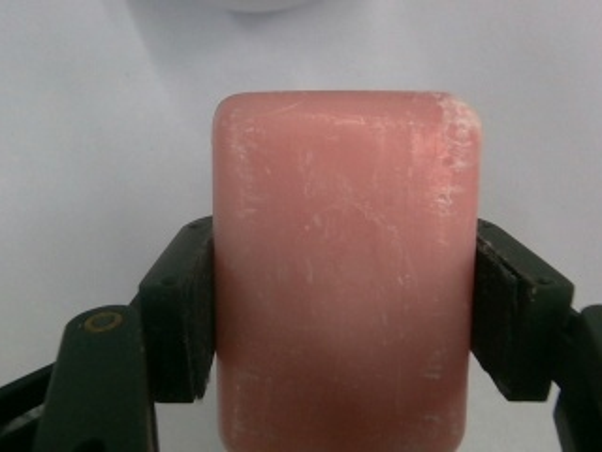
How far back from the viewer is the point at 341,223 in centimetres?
7.8

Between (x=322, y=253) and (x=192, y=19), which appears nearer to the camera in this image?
(x=322, y=253)

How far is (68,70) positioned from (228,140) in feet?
0.371

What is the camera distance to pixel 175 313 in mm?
68

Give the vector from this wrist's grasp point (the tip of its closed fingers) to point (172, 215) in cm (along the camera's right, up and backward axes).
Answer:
(-5.8, 1.0, -4.2)

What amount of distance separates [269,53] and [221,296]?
4.30 inches

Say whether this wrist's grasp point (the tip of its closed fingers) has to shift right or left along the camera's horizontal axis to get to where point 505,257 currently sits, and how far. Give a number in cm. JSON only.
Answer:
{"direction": "right", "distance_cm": 2.9}

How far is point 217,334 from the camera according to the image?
86mm

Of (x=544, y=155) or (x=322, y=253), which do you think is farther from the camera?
(x=544, y=155)

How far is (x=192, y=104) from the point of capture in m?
0.156

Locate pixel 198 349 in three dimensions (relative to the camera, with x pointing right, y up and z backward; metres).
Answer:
(-0.019, -0.023, -0.075)

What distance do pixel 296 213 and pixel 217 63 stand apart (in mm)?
103

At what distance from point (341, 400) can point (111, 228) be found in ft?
0.365

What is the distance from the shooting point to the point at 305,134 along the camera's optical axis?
0.077 meters

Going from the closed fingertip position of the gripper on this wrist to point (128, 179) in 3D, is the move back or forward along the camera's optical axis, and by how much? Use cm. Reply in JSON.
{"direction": "forward", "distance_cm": 4.1}

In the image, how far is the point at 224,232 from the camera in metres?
0.082

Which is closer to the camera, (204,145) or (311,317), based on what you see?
(311,317)

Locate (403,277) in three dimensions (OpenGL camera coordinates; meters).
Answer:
(0.020, -0.010, -0.079)

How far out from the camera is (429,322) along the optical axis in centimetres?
8.0

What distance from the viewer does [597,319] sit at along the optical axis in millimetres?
65

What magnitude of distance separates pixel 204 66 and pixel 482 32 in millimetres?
111

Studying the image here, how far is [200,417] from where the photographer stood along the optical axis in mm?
153

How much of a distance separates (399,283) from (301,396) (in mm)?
30

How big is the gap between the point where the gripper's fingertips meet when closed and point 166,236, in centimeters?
7.3

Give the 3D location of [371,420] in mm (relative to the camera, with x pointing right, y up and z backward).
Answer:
(14, -40, -83)
